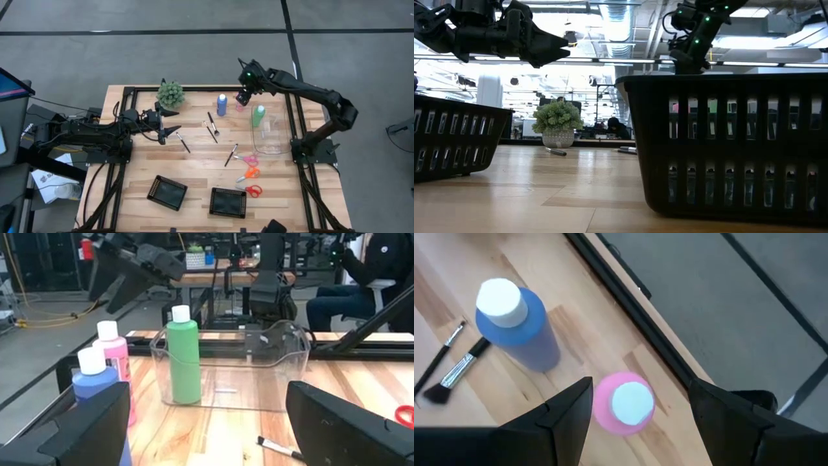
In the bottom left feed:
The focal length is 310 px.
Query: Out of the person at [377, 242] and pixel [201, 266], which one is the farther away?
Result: Pixel [201, 266] is further.
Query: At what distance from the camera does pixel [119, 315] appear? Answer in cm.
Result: I'd estimate 387.5 centimetres.
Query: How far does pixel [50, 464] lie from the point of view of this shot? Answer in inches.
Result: It's 2.1 inches away.
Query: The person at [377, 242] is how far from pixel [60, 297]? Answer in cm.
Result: Just about 445.6 centimetres.
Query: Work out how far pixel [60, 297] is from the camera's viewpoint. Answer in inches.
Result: The depth is 186.2 inches.
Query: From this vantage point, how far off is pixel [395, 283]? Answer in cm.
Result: The depth is 186.2 centimetres.
